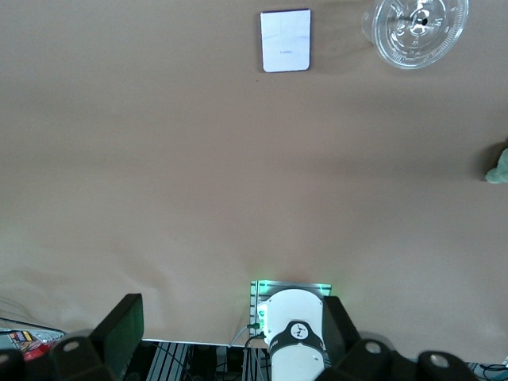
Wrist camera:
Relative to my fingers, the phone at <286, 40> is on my right.
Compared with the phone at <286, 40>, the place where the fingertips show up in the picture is lower.
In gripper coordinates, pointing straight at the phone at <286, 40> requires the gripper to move up.
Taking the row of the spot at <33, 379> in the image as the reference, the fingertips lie above it.
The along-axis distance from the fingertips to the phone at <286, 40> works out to 34.8 cm.
